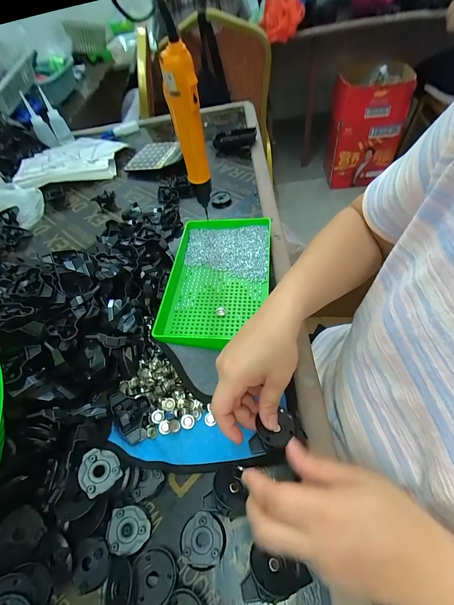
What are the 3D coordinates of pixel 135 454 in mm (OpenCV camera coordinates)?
(-98, 162, 318)

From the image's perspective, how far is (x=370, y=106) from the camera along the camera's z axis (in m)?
1.248

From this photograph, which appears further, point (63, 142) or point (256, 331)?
point (63, 142)

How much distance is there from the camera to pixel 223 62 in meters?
0.873

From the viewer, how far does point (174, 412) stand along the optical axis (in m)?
0.351

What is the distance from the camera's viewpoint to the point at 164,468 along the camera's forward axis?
318 mm

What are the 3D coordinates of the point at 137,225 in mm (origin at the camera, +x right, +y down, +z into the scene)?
(-175, -150, 582)

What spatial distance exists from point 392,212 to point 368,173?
1430mm

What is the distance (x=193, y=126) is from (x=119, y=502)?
0.434 meters

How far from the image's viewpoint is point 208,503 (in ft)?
0.916

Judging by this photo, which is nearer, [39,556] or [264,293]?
[39,556]

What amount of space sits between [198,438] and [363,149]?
1507 mm

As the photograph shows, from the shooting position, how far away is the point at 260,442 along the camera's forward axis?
288 millimetres

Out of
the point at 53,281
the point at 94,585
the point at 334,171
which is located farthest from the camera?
the point at 334,171

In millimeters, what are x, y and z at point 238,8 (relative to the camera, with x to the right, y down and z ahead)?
(37, -945, 961)

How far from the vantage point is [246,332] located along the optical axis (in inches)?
11.51

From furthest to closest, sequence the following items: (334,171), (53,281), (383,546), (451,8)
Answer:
(334,171) > (451,8) > (53,281) > (383,546)

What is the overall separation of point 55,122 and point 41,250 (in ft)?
1.730

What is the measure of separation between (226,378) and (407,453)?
6.70 inches

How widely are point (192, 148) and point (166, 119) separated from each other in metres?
0.592

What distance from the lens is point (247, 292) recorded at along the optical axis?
0.443 m

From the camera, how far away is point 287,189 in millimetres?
1694

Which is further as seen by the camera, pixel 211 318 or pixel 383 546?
pixel 211 318
